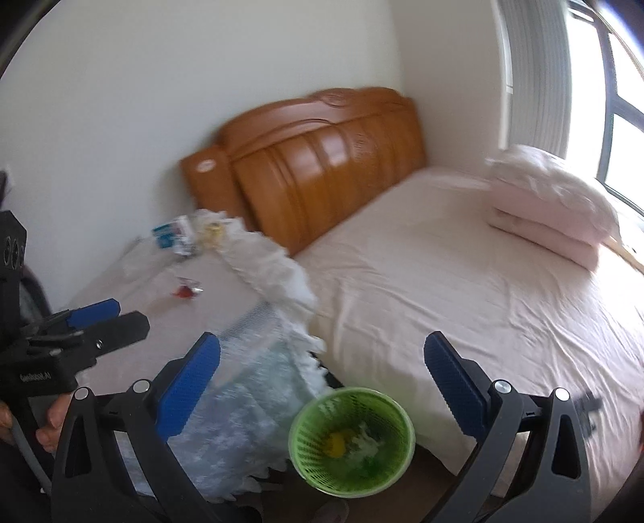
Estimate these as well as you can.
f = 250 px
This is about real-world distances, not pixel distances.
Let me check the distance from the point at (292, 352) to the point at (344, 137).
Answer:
Approximately 93.0 cm.
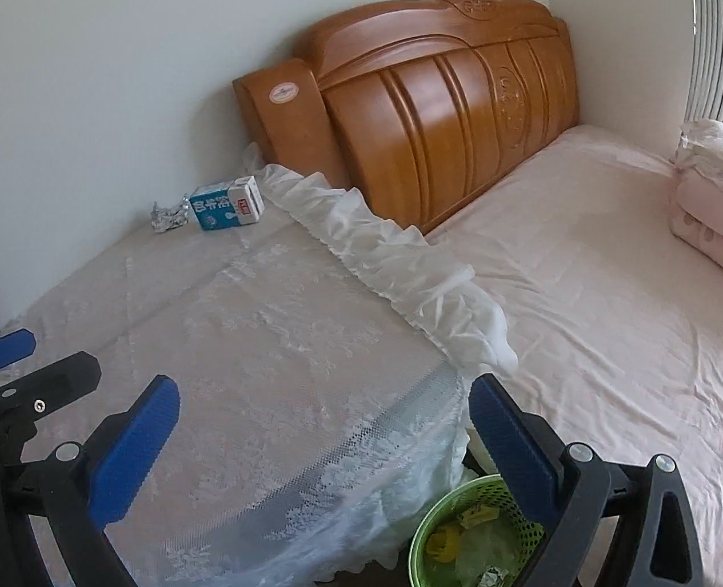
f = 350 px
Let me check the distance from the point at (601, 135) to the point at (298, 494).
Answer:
Approximately 168.9 cm.
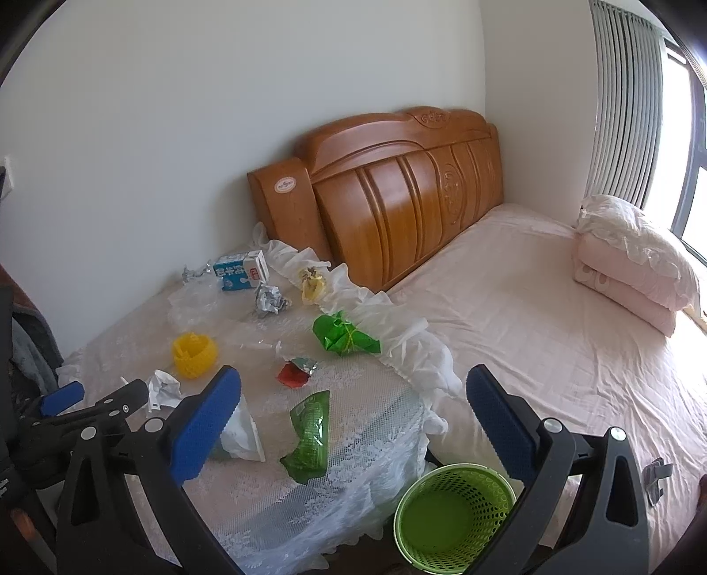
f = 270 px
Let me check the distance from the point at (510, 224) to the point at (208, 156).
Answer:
Approximately 139.2 cm.
